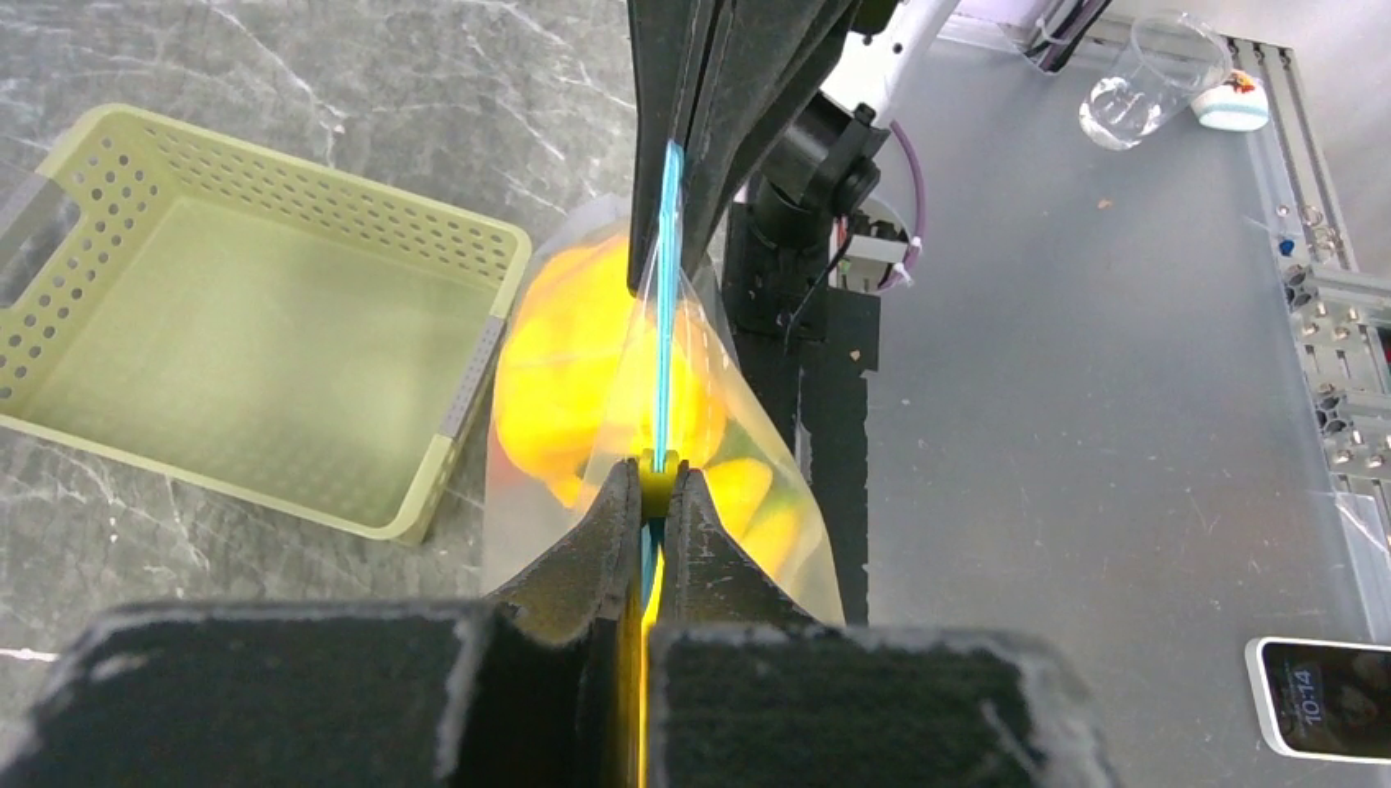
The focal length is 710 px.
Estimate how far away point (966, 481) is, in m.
0.516
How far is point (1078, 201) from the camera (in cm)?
63.2
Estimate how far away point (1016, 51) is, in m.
0.693
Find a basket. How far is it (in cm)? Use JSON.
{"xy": [253, 320], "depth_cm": 49.3}
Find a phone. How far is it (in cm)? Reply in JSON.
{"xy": [1321, 680], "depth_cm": 48.6}
